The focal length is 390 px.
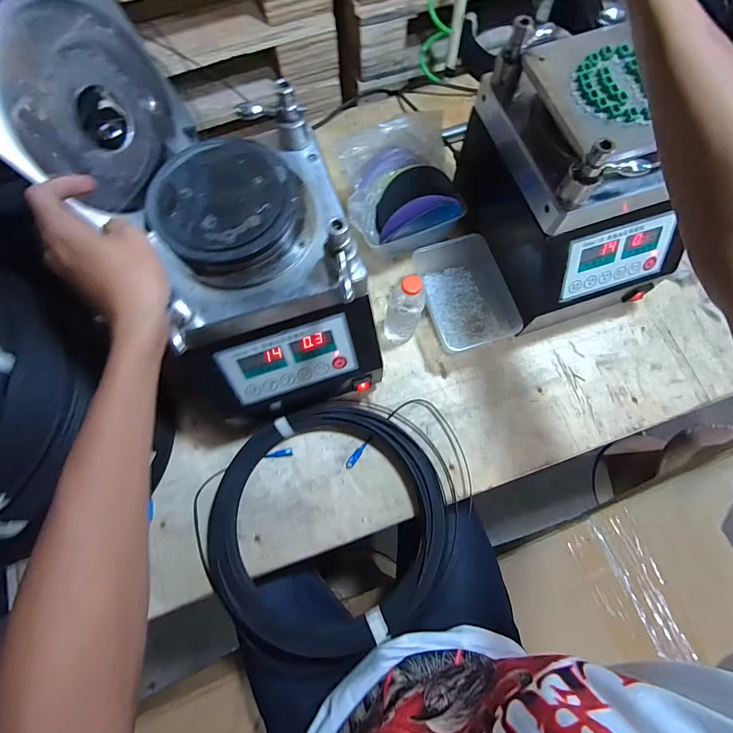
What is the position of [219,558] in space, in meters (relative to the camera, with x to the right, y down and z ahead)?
(-0.197, 0.257, 0.516)

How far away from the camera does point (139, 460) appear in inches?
10.97

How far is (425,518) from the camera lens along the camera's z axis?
1.721 ft

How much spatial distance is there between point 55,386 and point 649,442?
1606mm

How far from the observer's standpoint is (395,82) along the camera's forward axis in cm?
87.7

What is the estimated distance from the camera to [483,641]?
52.9 centimetres

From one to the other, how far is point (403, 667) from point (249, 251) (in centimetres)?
50.8

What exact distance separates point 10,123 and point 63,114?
0.043 m

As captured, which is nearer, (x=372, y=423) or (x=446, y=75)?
(x=372, y=423)

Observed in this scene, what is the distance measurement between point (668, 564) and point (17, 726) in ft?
2.782

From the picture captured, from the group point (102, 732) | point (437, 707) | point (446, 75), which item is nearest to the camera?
point (102, 732)

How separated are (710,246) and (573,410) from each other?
0.369 m

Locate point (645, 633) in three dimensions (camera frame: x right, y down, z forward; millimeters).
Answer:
(459, 439, 634)

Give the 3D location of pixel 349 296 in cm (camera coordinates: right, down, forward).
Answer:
(-1.6, -6.3, 35.1)

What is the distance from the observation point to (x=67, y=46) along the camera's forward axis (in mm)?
315

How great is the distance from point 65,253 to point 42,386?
142 mm

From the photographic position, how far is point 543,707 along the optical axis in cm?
21.3

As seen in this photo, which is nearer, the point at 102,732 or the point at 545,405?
the point at 102,732

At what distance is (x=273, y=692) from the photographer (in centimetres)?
51.4

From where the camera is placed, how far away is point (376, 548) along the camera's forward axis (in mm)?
1253

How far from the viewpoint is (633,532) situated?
68.2cm

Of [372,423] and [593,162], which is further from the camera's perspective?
[372,423]

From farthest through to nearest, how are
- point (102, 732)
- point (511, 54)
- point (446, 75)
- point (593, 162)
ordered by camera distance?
point (446, 75) → point (511, 54) → point (593, 162) → point (102, 732)
